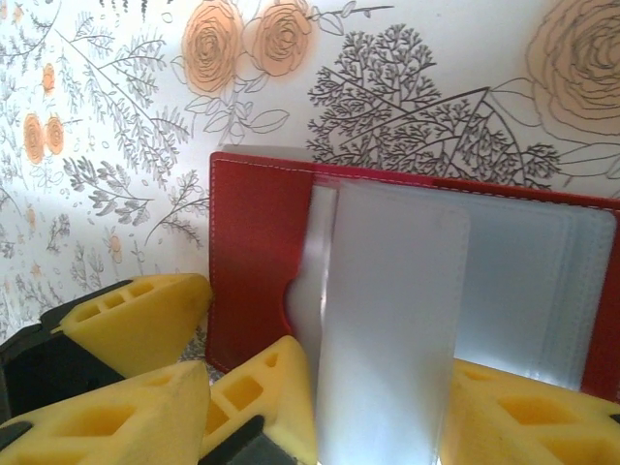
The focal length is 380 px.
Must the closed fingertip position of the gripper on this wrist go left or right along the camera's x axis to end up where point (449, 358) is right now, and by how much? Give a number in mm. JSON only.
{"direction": "right", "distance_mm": 30}

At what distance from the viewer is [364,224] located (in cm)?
11.2

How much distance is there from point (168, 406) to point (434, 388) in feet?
0.193

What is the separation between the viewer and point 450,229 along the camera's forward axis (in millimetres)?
93

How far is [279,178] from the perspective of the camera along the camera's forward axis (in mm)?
146

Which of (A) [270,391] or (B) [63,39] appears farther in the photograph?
(B) [63,39]

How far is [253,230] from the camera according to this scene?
0.526 ft

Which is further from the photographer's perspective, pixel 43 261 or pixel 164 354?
pixel 43 261

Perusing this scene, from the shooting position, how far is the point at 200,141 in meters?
0.178

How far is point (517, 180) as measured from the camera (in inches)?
4.05

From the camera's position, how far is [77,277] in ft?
0.910

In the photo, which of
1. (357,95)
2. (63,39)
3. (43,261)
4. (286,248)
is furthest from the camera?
(43,261)

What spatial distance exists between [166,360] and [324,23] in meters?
0.156

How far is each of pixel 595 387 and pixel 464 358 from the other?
30 millimetres

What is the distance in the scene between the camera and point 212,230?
0.581ft

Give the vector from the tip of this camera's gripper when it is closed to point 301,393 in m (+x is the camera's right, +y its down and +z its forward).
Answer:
(-0.005, 0.016, 0.026)

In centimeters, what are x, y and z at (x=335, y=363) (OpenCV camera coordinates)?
(0.7, 4.2, 12.2)

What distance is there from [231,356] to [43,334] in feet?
0.251

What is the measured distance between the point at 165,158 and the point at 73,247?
138mm

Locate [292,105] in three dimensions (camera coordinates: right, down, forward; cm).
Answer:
(-0.8, -4.9, 14.4)

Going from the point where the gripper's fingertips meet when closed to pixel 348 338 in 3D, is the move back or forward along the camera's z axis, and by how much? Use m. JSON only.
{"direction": "forward", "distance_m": 0.024}

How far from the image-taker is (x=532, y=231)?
95 mm

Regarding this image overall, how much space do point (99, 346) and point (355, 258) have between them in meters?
0.111

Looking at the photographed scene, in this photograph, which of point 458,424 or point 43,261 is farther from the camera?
point 43,261

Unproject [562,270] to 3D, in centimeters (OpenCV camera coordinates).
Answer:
(6.2, 1.0, 9.3)

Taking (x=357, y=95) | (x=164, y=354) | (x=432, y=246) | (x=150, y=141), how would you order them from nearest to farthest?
(x=432, y=246)
(x=357, y=95)
(x=164, y=354)
(x=150, y=141)

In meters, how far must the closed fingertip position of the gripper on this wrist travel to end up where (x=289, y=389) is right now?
0.022
